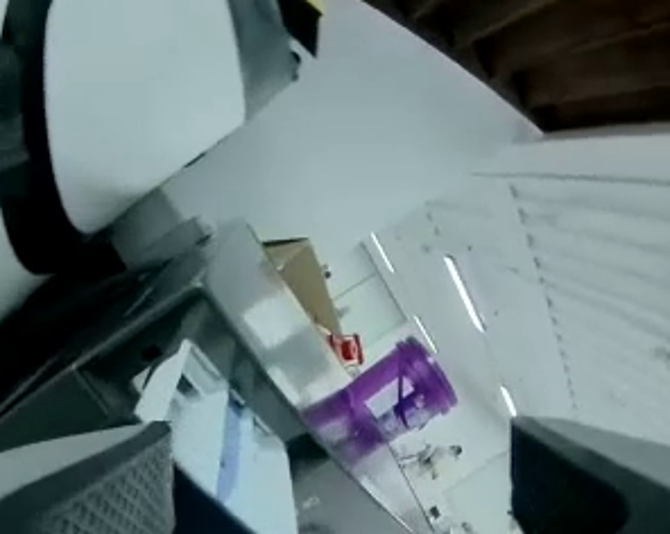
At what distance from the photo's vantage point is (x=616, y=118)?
1.345 metres

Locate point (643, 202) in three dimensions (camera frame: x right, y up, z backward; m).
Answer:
(1.758, 0.365, -1.508)

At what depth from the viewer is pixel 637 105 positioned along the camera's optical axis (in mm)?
1188

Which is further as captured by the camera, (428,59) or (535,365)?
(535,365)

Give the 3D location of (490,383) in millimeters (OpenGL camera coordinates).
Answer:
(2811, -2157, -5725)

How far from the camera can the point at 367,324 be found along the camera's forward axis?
26.139ft

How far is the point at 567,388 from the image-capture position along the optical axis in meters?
3.497

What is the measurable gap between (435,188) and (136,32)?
177.0cm

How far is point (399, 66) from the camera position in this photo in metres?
1.570

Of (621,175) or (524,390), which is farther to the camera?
(524,390)

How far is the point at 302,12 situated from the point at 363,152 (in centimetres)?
125.5

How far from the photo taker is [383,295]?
7756 millimetres

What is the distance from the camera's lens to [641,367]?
2149 millimetres

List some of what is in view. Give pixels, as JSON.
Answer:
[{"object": "drawer", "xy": [232, 442]}]

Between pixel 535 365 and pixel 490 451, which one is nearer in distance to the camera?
pixel 535 365

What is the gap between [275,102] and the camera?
1.503m

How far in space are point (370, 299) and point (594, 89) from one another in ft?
22.078

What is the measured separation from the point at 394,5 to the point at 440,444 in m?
7.096
